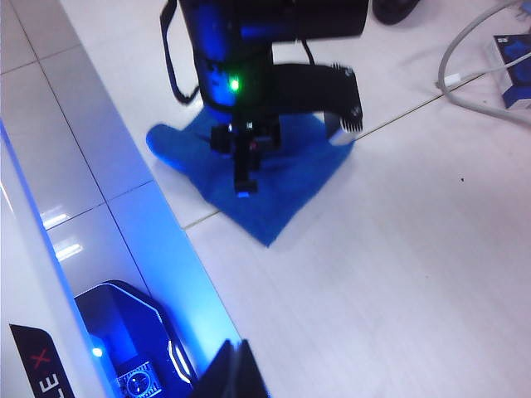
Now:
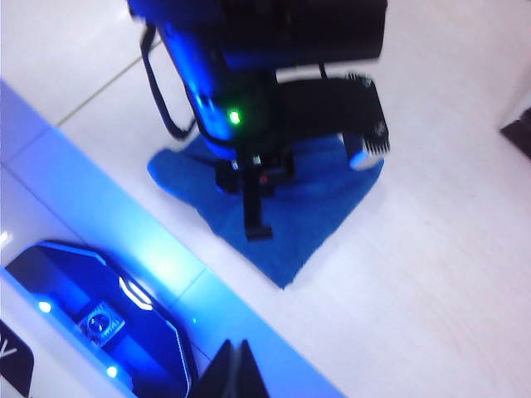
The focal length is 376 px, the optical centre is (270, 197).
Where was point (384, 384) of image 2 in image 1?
out of view
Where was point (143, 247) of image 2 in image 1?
hidden
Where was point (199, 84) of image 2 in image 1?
moved
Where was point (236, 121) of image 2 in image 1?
moved
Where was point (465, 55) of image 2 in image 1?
out of view
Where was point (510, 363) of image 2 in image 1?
out of view
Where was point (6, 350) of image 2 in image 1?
out of view
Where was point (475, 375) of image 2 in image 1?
out of view
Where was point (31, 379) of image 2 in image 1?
out of view
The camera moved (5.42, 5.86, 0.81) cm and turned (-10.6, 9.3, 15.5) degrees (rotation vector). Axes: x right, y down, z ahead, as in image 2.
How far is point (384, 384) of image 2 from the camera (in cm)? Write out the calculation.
In image 1: out of view, so can't triangulate
Depth by eye ~ 34.1 cm
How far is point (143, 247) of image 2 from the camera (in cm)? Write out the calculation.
In image 1: hidden, so can't triangulate
Depth by eye ~ 33.8 cm
